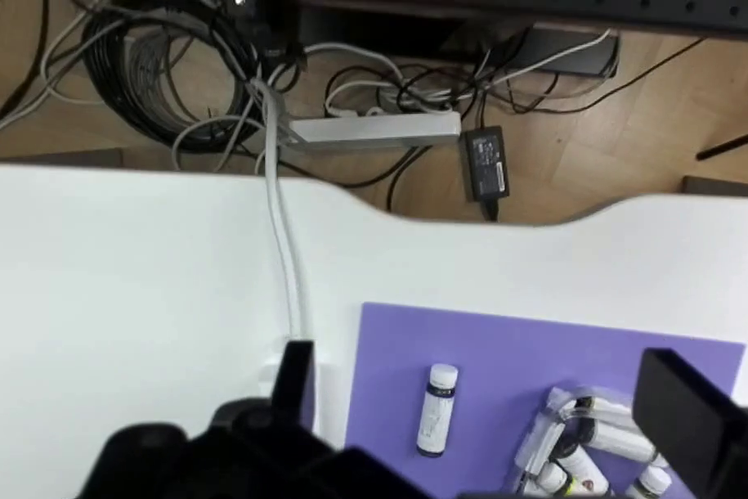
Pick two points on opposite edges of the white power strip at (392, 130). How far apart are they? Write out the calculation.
Actual size ≈ 28.5 cm
Endpoints: (299, 136), (460, 127)
Size in the image = √((460 − 299)² + (136 − 127)²) = 161 px
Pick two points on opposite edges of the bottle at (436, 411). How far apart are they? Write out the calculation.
Actual size ≈ 8.1 cm
Endpoints: (429, 456), (445, 364)
Size in the image = √((445 − 429)² + (456 − 364)²) = 93 px
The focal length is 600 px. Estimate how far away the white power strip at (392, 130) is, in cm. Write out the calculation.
Depth = focal length × actual size ÷ size in the image = 600 × 28.5 ÷ 161 = 106.2 cm
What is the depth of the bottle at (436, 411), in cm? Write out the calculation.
Depth = focal length × actual size ÷ size in the image = 600 × 8.1 ÷ 93 = 52.3 cm
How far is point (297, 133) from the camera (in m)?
1.065
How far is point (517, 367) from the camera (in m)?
0.507
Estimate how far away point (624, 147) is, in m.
1.136
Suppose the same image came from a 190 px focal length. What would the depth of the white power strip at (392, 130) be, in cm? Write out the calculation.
Depth = focal length × actual size ÷ size in the image = 190 × 28.5 ÷ 161 = 33.6 cm
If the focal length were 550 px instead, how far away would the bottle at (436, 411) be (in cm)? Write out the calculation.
Depth = focal length × actual size ÷ size in the image = 550 × 8.1 ÷ 93 = 47.9 cm
